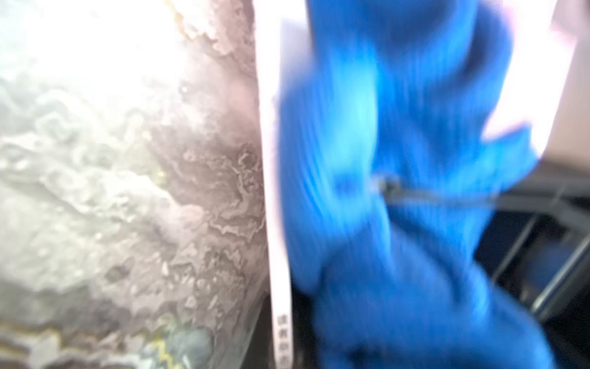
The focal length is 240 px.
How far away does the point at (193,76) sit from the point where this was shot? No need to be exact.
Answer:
~2in.
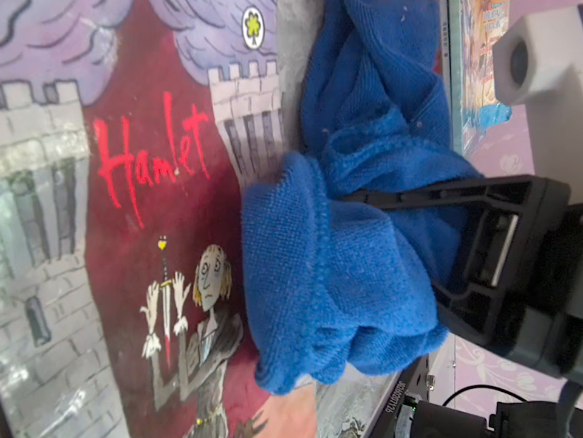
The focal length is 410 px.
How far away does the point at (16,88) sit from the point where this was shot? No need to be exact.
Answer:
~3in.
